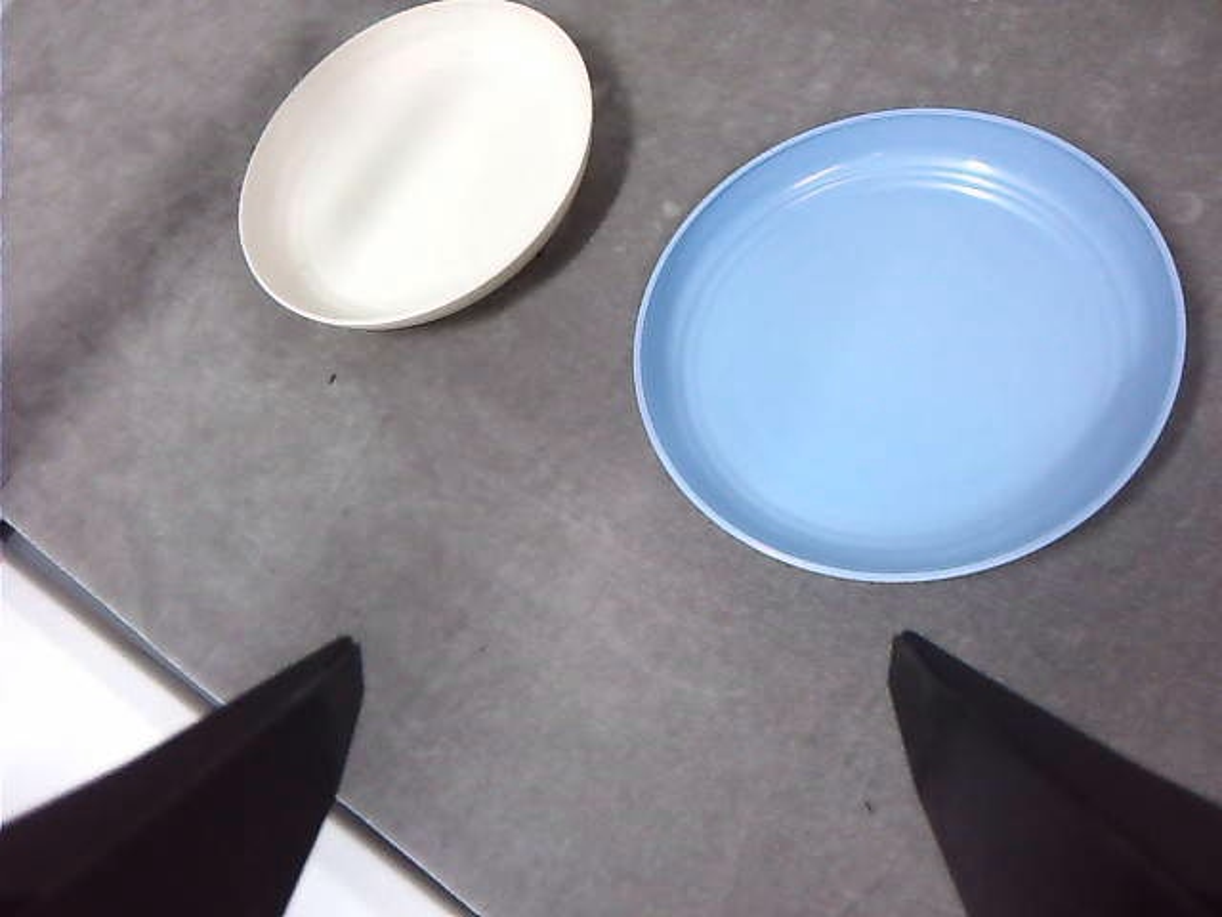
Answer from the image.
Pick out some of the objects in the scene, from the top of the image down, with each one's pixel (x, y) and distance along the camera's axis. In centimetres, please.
- white oval bowl: [424, 161], 46.6 cm
- blue plate: [919, 342], 34.4 cm

